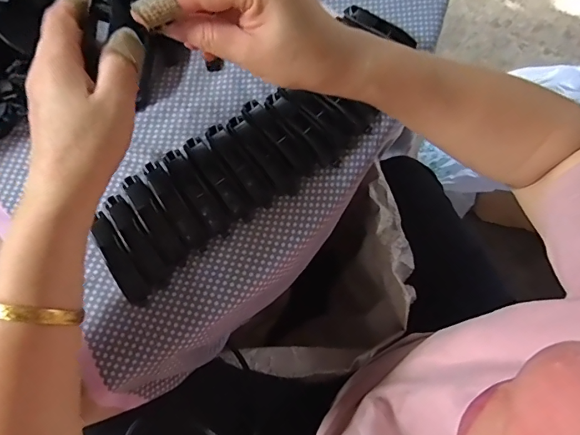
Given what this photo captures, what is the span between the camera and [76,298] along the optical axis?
0.255 meters

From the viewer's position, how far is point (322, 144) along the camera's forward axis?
343mm

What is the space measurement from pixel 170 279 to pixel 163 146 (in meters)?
0.105

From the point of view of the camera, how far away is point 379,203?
0.595 m

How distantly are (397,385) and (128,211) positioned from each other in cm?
25.6

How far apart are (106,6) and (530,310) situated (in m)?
0.340

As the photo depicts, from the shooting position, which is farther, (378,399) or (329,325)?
(329,325)

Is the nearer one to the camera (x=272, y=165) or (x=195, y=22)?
(x=195, y=22)

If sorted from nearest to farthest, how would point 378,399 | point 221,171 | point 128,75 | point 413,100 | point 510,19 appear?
point 128,75
point 413,100
point 221,171
point 378,399
point 510,19

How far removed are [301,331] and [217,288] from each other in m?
0.455

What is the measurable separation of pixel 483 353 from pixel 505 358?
23 millimetres

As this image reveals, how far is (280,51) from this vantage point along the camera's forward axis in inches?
9.59

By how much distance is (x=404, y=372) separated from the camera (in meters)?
0.372

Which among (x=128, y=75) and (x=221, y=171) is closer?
(x=128, y=75)

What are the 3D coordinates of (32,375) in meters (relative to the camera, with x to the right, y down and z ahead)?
(-0.143, 0.088, 0.238)

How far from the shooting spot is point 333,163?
34.7 cm

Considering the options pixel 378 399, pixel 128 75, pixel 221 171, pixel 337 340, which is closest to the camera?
pixel 128 75

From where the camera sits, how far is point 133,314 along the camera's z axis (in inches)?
12.12

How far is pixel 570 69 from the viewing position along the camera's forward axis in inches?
38.00

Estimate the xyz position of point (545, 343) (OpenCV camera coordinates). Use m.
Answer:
(0.160, 0.079, 0.276)

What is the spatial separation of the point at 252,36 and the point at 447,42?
1355mm

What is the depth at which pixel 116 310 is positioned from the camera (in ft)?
1.009

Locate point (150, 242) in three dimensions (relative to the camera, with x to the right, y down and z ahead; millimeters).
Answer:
(-100, 18, 308)
